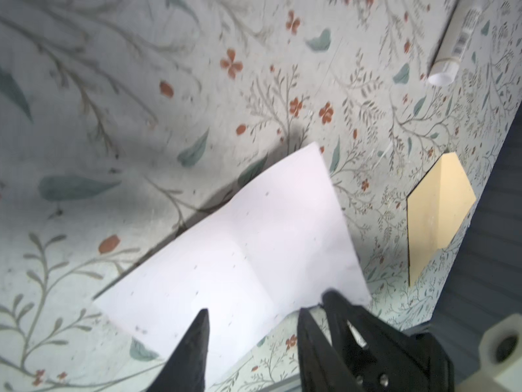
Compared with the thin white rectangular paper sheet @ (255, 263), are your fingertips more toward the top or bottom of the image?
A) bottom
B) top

A)

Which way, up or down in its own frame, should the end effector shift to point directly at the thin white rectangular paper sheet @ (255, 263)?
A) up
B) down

B)

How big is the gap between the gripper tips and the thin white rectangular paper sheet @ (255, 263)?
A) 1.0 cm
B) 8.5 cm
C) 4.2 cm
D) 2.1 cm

B)

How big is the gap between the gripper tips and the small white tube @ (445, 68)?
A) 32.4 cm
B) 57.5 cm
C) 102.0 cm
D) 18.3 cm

A)

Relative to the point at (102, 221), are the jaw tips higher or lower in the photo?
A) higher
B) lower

B)

